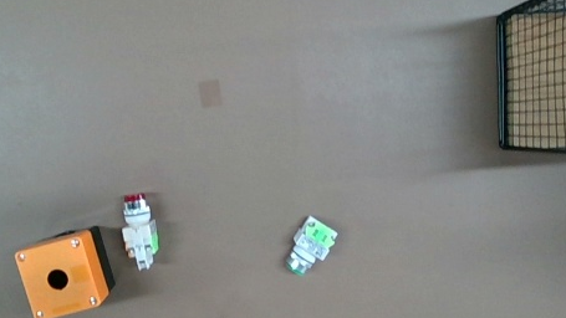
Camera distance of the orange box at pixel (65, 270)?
It's roughly 500 millimeters from the lens.
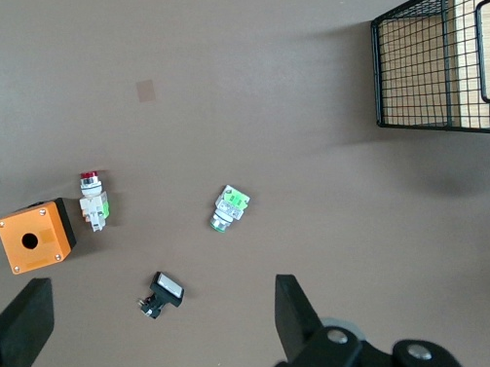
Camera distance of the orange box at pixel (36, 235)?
It's roughly 499 millimeters from the lens.
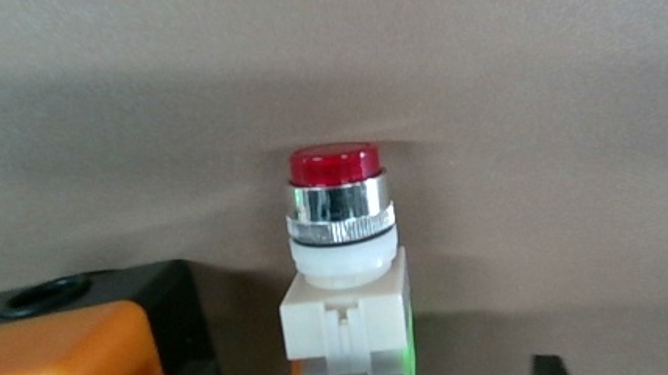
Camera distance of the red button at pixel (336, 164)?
It's roughly 154 millimeters from the lens.
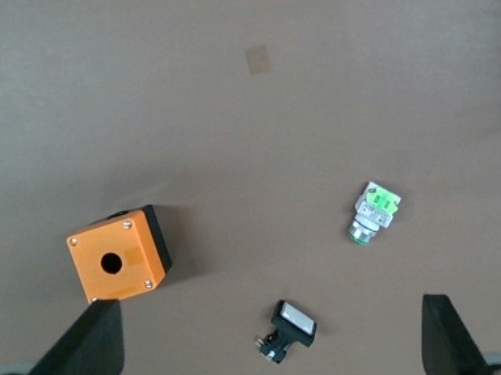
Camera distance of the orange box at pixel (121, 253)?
It's roughly 508 millimeters from the lens.
